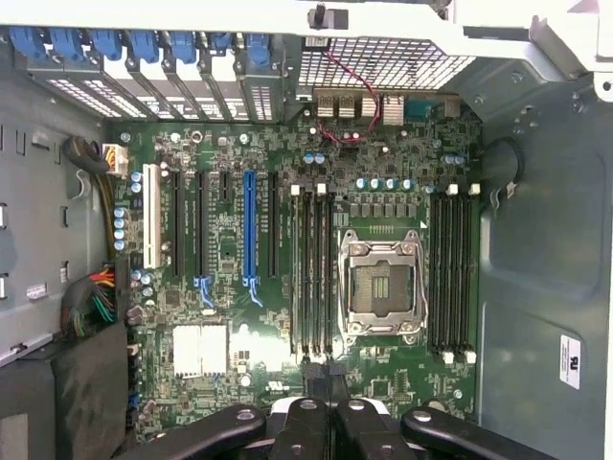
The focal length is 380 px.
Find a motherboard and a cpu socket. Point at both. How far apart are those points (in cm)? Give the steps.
Motherboard: pixel (283, 248), depth ≈ 33.2 cm
Cpu socket: pixel (381, 289), depth ≈ 33.6 cm
Difference in the image plane ≈ 9.4 cm
Depth difference = 33.6 − 33.2 = 0.4 cm
Total distance = √(difference in the image plane² + depth difference²) = √(9.4² + 0.4²) = 9.4 cm
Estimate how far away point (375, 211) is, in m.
0.332
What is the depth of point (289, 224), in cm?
33.1
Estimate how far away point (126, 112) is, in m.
0.295
